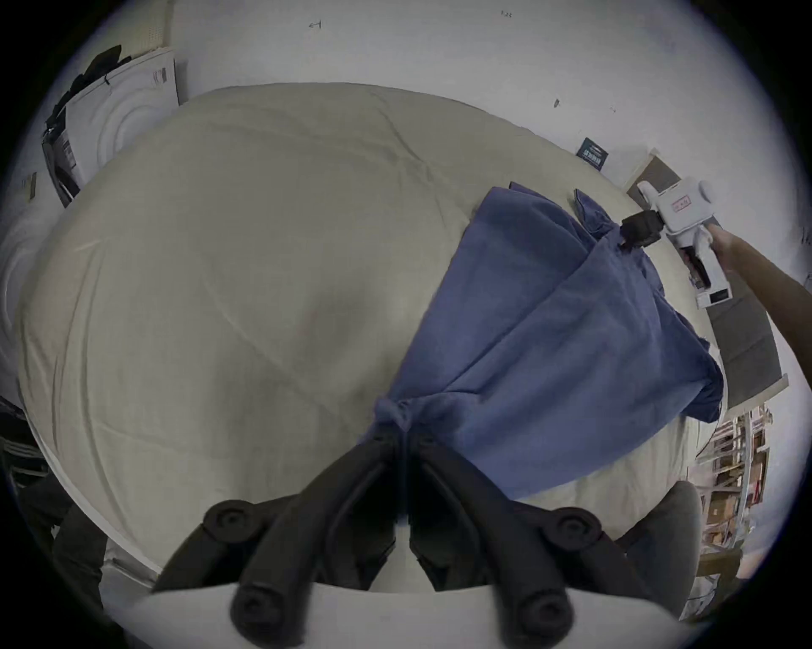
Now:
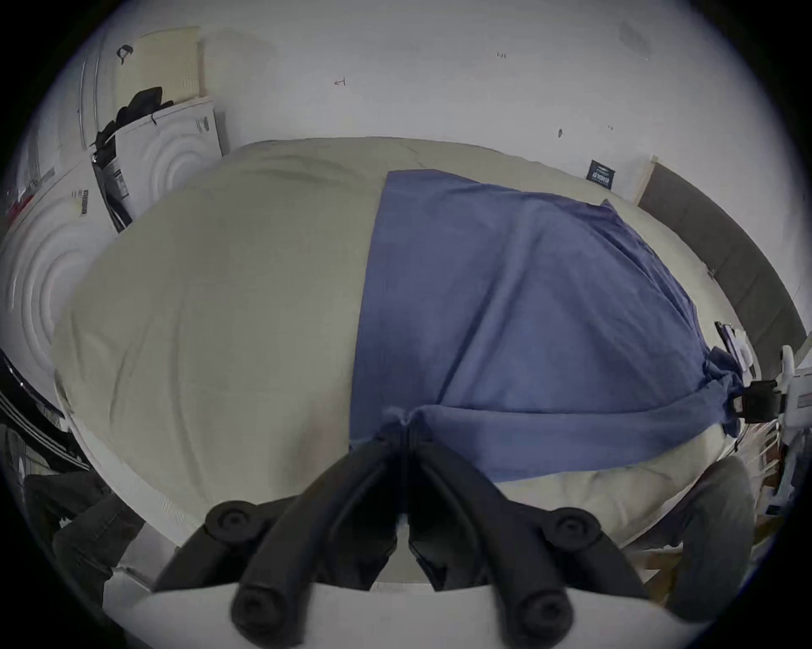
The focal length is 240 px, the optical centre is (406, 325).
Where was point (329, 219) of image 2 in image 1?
[237, 188]
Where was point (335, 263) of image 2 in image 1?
[222, 257]
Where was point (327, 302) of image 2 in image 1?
[203, 320]
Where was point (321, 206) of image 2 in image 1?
[236, 170]
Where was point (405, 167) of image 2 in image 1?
[361, 116]
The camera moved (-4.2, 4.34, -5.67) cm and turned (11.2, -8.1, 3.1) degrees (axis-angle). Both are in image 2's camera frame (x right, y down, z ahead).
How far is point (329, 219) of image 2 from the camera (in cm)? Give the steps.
In image 1: (237, 188)
Lens distortion: too large to triangulate
Estimated depth ≈ 25.5 cm
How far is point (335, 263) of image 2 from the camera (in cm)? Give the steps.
In image 1: (222, 257)
Lens distortion: too large to triangulate
Estimated depth ≈ 20.6 cm
